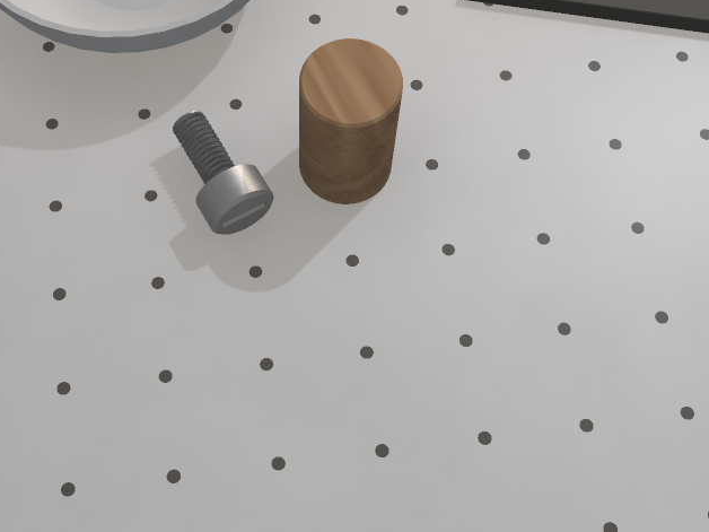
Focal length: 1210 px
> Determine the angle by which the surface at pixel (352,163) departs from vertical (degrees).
0°
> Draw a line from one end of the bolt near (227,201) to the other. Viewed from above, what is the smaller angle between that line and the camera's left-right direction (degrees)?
59°
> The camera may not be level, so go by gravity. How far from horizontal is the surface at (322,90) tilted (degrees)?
0°
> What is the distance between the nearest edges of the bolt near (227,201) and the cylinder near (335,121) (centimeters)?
2 cm
